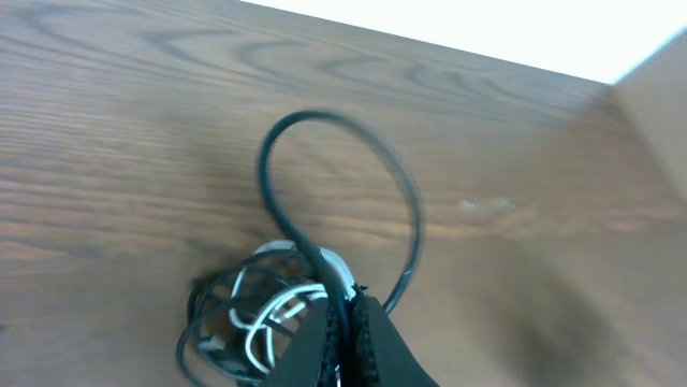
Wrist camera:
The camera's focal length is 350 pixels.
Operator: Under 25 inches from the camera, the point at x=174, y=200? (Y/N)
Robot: Y.
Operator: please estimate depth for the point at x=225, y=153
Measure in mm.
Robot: 345 millimetres.
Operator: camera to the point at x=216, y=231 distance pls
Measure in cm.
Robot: 30.5 centimetres.
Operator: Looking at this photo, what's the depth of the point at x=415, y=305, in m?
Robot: 0.339 metres.
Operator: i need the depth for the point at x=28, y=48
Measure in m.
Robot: 0.323 metres.
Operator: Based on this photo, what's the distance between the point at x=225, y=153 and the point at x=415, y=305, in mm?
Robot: 239 millimetres.
